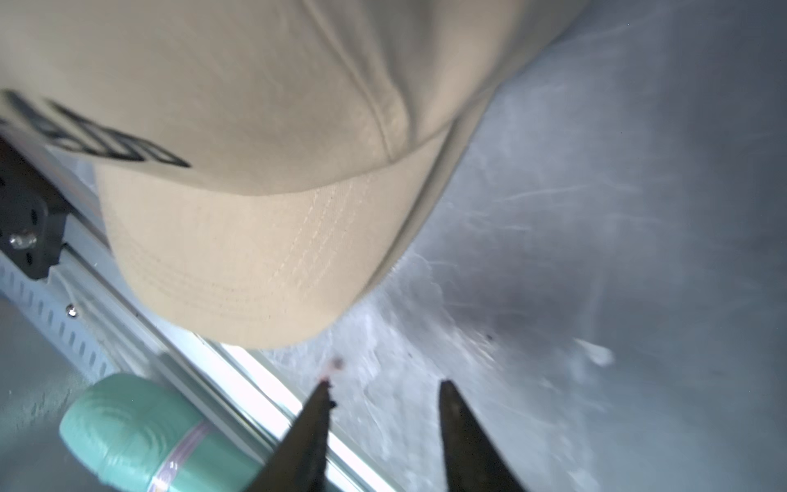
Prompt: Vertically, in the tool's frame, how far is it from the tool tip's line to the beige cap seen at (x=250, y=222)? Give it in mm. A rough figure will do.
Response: up 37 millimeters

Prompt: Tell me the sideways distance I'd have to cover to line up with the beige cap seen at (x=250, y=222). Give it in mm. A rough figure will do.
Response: left 64 millimeters

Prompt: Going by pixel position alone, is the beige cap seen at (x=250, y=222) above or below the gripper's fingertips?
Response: above

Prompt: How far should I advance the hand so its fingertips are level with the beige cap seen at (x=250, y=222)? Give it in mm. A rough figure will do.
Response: 55 millimeters

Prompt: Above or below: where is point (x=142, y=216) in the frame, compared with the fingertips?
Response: above

